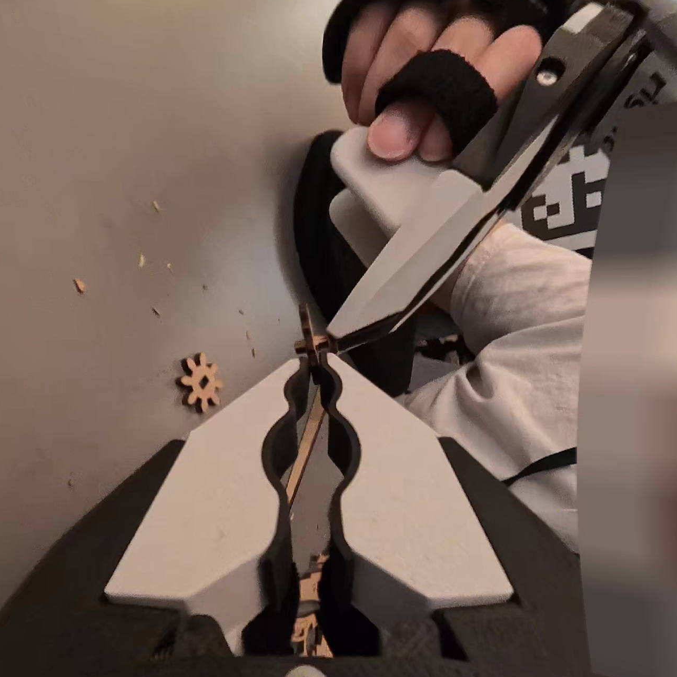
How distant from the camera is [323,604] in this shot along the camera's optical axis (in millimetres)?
201

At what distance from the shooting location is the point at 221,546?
67mm

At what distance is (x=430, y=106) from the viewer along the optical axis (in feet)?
0.52

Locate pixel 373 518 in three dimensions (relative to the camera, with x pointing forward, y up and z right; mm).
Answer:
(73, -33, 6)

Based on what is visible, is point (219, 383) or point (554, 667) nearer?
point (554, 667)

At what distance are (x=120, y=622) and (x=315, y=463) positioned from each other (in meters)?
0.17

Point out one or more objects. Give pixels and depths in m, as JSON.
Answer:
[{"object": "loose gear", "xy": [200, 381], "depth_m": 0.152}, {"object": "grey table", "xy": [32, 165], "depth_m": 0.112}]

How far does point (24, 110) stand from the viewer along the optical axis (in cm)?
11.3

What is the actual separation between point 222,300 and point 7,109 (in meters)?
0.08

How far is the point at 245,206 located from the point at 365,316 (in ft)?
0.29

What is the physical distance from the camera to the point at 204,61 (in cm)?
18.6

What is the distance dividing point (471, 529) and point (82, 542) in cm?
6.7

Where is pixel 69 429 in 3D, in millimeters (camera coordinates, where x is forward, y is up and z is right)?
(106, -24, -71)

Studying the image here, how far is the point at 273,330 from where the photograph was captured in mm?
204

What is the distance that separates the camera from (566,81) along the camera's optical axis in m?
0.14

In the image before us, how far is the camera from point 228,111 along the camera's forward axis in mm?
198

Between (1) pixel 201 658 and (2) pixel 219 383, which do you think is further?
(2) pixel 219 383
